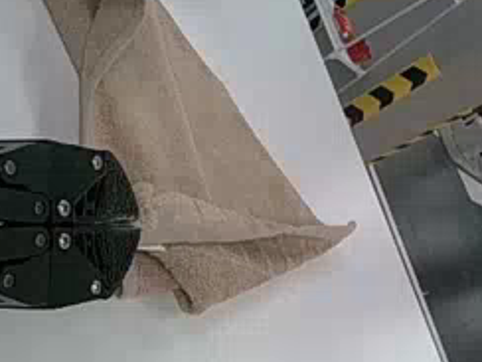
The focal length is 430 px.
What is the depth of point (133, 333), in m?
0.264
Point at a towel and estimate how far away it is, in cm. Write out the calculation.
Pixel: (184, 153)
Edge pixels: (55, 26), (272, 278)
Size in pixels = sqrt((272 - 55)^2 + (278 - 26)^2) = 333 px
Physical size: about 25.9 cm
Distance from the camera = focal length * physical size / size in pixels = 430 * 25.9 / 333 = 33.4 cm
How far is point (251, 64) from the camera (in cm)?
51.8
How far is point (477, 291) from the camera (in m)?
4.410
